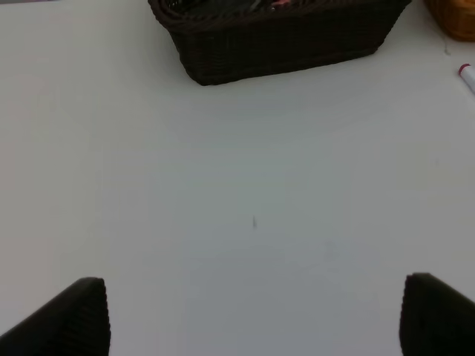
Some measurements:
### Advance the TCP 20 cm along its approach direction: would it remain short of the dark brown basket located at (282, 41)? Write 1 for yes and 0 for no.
1

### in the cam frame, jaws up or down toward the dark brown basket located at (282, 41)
up

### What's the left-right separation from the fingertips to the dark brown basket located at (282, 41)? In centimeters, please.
right: 4.2 cm

